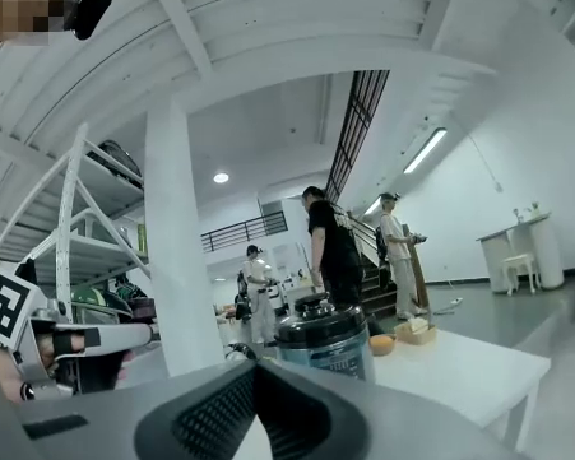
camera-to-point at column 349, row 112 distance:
3.58 meters
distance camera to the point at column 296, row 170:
7.37 meters
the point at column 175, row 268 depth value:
0.82 meters
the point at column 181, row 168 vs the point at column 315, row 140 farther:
the point at column 315, row 140
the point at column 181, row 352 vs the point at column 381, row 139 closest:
the point at column 181, row 352
